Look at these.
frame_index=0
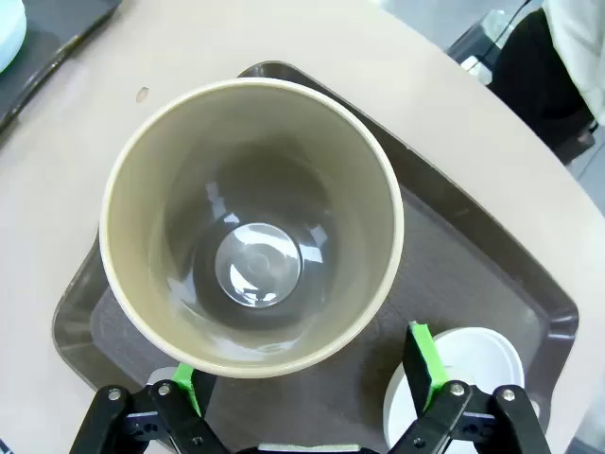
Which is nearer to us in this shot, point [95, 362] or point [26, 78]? Point [95, 362].
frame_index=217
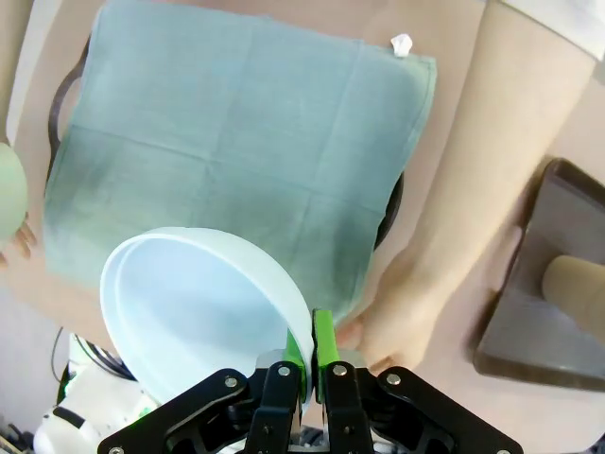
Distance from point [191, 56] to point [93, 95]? 5.3 inches.
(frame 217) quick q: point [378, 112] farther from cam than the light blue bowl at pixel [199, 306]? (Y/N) Y.
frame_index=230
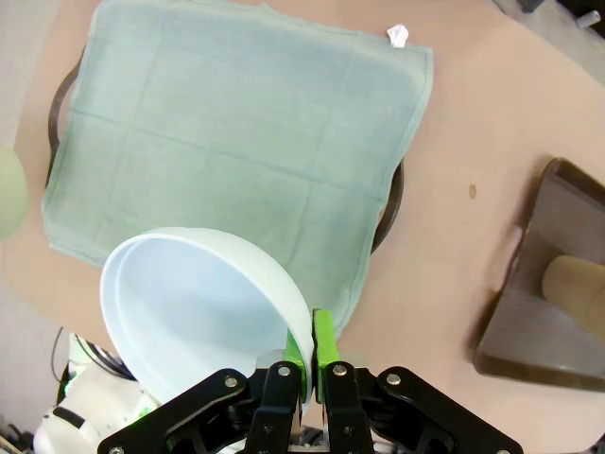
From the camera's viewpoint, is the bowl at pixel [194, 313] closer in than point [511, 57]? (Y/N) Y.
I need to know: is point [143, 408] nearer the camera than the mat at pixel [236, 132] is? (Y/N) N.
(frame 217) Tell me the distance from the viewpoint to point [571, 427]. 16.6 inches.
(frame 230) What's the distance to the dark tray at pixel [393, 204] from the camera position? 12.7 inches.
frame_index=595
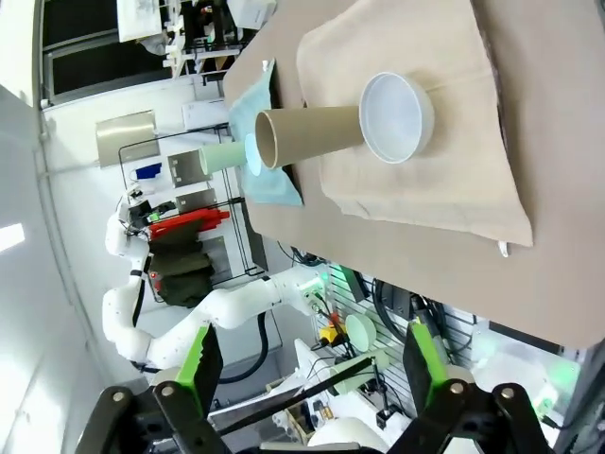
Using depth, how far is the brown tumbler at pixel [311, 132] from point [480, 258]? 11.3 inches.
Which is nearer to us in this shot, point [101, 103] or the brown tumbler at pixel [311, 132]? The brown tumbler at pixel [311, 132].
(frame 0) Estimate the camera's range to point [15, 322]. 8.5 inches.
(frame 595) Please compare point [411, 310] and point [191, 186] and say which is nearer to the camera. Point [411, 310].
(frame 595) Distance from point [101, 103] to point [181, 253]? 85.2 inches.
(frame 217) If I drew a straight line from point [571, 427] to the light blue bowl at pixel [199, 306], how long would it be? 27.2 inches.
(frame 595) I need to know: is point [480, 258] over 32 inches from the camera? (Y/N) N.
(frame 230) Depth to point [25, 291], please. 15.6 inches.
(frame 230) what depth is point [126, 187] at 14.1 inches.
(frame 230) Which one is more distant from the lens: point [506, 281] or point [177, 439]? Point [506, 281].
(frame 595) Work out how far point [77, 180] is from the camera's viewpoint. 135.8 inches.
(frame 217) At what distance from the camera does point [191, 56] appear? 13.1 inches.
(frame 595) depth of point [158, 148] 152.9 inches.
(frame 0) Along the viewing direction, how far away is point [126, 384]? 8.4 inches.
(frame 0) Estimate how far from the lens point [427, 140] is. 11.3 inches.
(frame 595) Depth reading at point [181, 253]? 166.5 inches.
